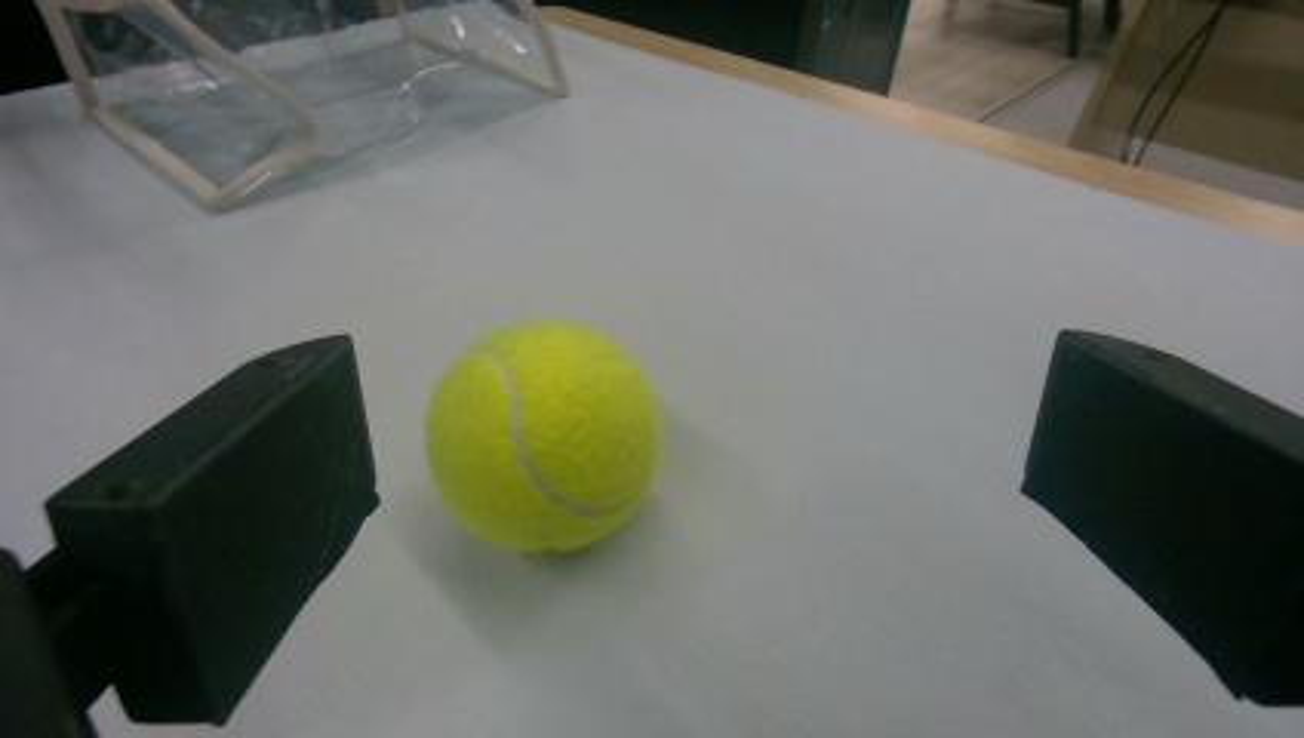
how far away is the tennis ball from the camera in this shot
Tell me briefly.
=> About 6.5 inches.
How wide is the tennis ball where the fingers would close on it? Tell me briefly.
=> Around 2.5 inches, I'd say.
